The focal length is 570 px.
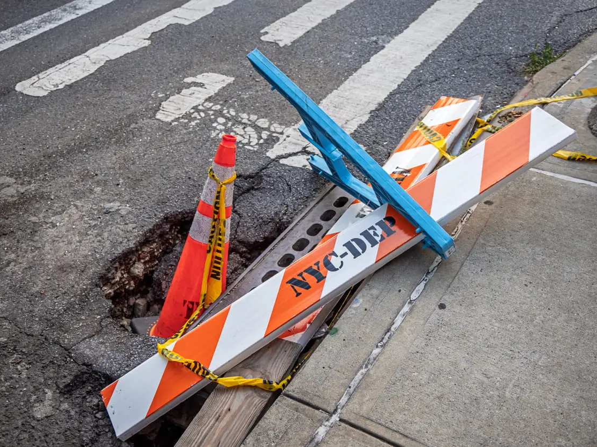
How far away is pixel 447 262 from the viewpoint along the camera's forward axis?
3.14m

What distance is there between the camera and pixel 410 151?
3.97 meters

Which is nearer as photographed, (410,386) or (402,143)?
(410,386)

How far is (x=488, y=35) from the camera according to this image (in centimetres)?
589

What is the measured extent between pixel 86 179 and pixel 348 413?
108 inches

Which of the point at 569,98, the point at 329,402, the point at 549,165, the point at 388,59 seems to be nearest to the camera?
the point at 329,402

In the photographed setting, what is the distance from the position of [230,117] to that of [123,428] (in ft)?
9.52

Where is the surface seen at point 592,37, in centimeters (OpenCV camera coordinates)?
(292, -186, 564)

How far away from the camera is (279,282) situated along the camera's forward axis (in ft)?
9.61

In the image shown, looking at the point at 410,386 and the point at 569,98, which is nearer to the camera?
the point at 410,386

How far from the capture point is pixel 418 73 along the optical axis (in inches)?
211

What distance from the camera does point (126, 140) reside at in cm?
465

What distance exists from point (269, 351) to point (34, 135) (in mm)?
3115

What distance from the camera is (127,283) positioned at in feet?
11.6

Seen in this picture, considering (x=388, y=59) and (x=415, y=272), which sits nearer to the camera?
(x=415, y=272)

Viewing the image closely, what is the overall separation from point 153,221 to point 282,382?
163 cm

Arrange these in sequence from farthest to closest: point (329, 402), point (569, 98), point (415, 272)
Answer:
point (569, 98) > point (415, 272) > point (329, 402)

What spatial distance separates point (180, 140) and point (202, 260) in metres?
1.66

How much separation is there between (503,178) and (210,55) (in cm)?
366

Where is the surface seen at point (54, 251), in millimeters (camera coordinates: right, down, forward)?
(-1531, 177, 3614)

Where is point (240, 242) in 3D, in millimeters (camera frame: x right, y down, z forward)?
(-384, 125, 3766)

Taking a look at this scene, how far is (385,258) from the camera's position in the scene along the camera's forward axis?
2.95m

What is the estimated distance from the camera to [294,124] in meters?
4.79
